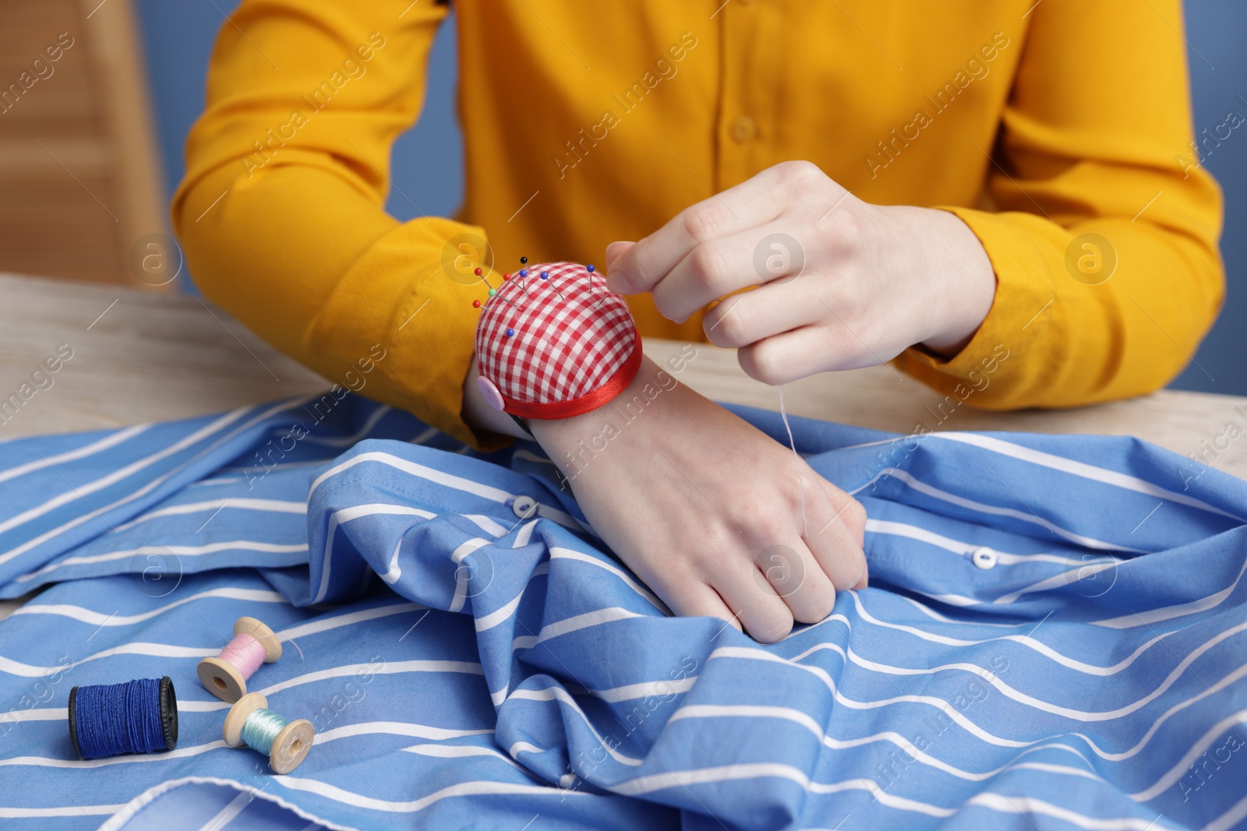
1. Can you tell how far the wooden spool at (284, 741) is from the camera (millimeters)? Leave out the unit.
393
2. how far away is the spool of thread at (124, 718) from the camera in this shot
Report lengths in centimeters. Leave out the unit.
40.8
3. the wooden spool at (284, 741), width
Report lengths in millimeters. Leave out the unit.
17
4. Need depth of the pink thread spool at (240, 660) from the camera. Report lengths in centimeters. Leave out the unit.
43.5
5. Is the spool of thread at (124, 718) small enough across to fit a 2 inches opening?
yes
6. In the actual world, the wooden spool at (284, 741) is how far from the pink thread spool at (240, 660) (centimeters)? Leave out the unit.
5.2
